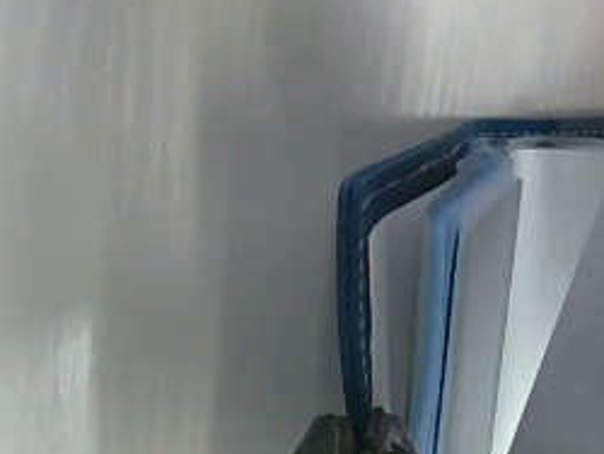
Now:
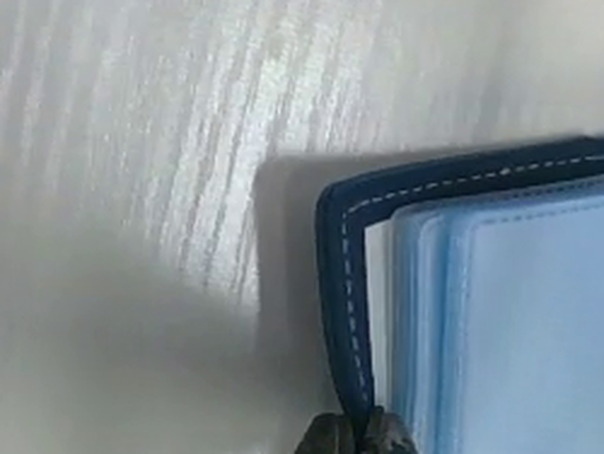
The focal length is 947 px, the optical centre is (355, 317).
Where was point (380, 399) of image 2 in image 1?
moved
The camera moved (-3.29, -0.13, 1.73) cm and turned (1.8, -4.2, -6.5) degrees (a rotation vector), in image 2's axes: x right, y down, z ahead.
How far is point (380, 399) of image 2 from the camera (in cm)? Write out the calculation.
Same point in image 1: it moved, so can't triangulate
Estimated depth: about 14.8 cm
